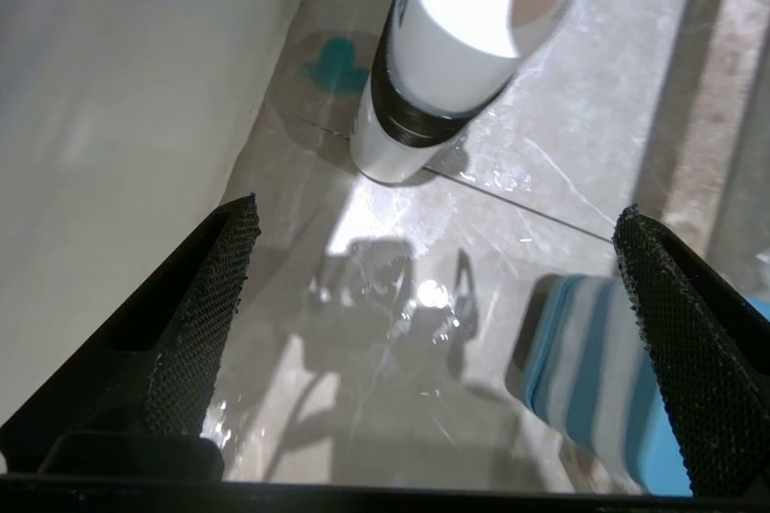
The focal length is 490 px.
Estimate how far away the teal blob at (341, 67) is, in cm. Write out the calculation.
Actual span: about 3.7 cm
Opposite edges: (321, 89), (353, 56)
Span in pixels = sqrt((353 - 321)^2 + (89 - 56)^2) = 46 px
Depth = focal length * actual span / span in pixels = 490 * 3.7 / 46 = 39.4 cm
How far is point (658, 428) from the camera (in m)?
0.222
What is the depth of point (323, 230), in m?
0.372
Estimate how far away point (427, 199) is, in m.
0.386
